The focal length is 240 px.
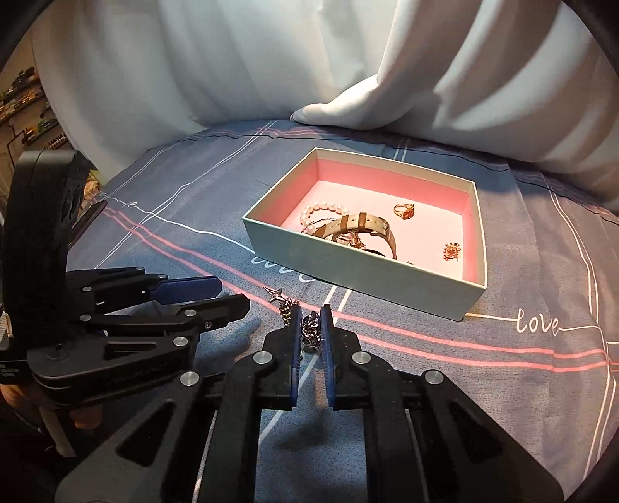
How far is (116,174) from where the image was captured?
526 mm

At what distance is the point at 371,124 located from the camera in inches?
14.66

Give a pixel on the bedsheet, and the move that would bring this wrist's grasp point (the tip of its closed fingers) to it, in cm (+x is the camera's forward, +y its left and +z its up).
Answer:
(503, 278), offset (4.0, -18.4, 1.0)

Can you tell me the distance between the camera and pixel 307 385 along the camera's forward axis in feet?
0.467

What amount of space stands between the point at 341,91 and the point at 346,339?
47.4 centimetres

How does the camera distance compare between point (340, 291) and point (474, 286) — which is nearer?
point (474, 286)

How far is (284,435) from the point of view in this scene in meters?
0.116

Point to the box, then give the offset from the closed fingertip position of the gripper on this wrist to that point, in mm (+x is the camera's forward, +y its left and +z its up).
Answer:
(359, 267), offset (40, -36, 24)

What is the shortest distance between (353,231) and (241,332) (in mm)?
115

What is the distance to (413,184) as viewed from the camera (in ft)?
0.823

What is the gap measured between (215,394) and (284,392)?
0.023 meters

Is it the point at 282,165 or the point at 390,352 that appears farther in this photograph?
the point at 282,165

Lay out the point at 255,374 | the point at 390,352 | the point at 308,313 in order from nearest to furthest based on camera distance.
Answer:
the point at 255,374 < the point at 390,352 < the point at 308,313

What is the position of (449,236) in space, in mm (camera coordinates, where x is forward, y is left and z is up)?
(222, -151, 15)

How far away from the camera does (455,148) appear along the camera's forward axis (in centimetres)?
33.4

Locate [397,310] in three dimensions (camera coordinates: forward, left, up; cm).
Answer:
(17.6, -7.0, -4.8)

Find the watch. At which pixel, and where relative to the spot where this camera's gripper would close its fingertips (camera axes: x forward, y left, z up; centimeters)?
[358,223], offset (3.7, -3.5, 5.6)

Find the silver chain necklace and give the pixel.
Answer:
(311, 334)

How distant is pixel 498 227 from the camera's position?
214 mm

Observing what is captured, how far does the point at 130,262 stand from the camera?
0.781 ft

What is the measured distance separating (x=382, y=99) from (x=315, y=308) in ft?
0.969
